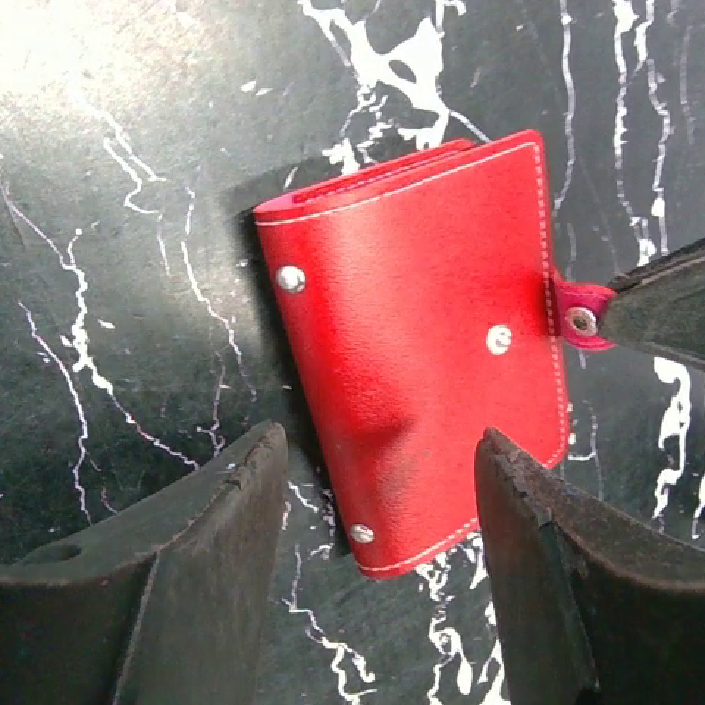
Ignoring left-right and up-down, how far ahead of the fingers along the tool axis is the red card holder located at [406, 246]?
35 millimetres
